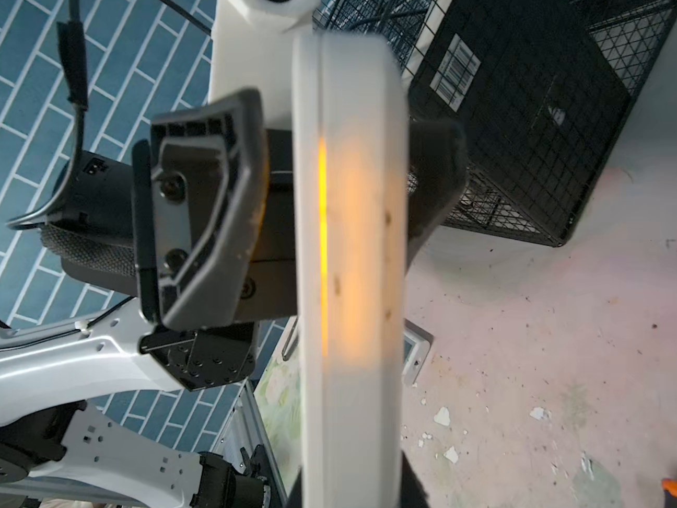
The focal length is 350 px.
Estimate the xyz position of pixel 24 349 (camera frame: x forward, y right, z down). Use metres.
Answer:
(0.266, -0.230, 0.066)

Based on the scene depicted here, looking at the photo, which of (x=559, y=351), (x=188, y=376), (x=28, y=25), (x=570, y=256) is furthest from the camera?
(x=28, y=25)

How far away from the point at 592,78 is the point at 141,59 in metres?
0.71

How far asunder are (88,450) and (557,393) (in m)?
0.45

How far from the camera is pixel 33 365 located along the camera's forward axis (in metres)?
0.26

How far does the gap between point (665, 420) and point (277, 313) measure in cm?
27.2

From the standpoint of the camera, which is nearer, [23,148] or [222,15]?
[222,15]

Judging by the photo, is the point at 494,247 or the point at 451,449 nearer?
the point at 451,449

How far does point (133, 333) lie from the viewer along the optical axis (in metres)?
0.24

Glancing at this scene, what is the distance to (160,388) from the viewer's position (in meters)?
0.24

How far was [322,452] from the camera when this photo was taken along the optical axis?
0.177 feet

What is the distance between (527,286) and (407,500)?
0.32m

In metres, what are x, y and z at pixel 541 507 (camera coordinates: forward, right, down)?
(0.258, 0.155, 0.181)

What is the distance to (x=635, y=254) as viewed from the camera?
0.28m

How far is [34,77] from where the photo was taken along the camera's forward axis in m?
0.62

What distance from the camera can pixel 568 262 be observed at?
321 mm

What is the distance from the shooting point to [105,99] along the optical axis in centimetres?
65.5

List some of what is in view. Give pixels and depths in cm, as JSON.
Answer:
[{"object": "black box", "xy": [518, 79], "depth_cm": 27.6}]
